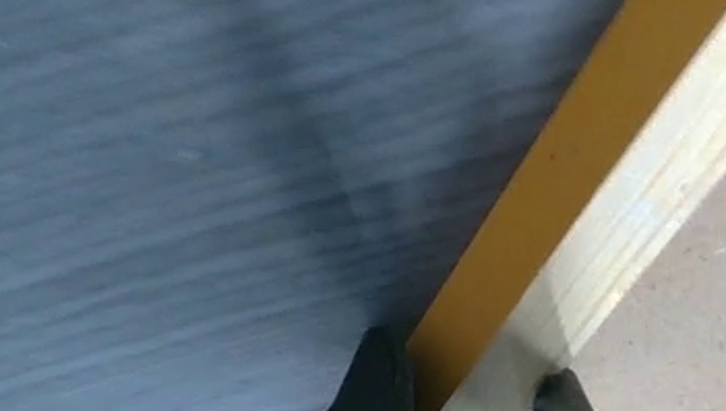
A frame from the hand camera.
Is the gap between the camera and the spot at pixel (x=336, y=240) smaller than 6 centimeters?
No.

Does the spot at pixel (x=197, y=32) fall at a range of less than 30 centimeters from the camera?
Yes.

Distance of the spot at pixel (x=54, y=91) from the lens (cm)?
11.5

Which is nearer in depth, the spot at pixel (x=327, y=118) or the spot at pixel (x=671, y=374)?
spot at pixel (x=327, y=118)

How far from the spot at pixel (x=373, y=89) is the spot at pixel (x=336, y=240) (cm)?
2.7

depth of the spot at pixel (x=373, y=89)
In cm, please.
11.8

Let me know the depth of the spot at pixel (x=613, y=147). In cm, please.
10.8

